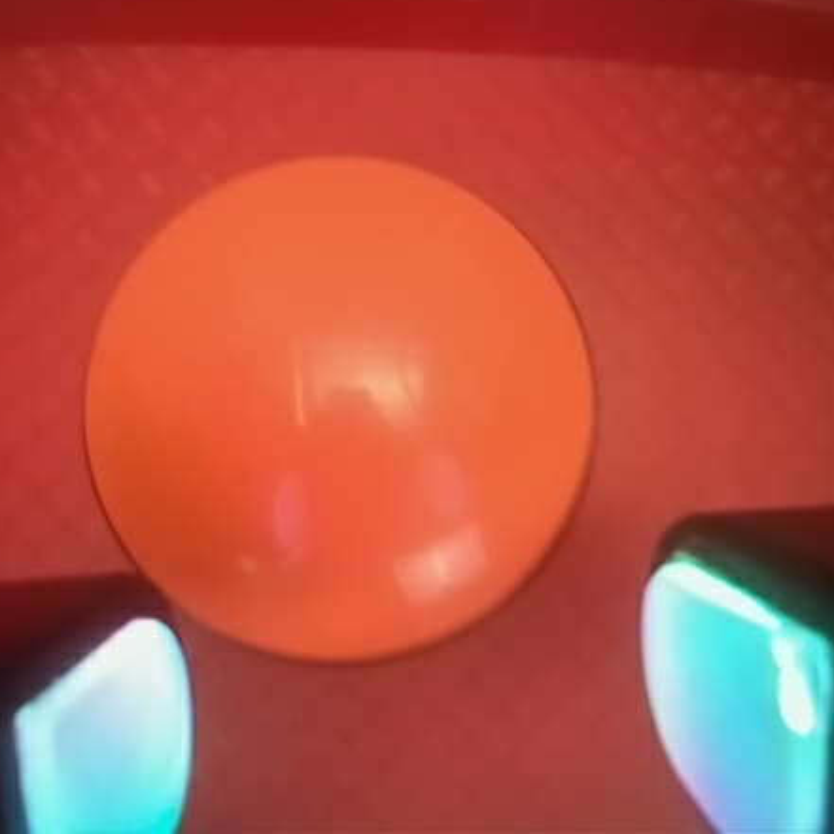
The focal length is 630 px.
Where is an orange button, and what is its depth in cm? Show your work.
Location: (341, 398)
Edge pixels: (86, 409), (592, 409)
Span in pixels = 592 - 86 = 506 px
True span ~ 7.0 cm
Depth = focal length * true span / span in pixels = 630 * 7.0 / 506 = 8.7 cm
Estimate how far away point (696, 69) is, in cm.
13.1
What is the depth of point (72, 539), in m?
0.113
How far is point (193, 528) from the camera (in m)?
0.082
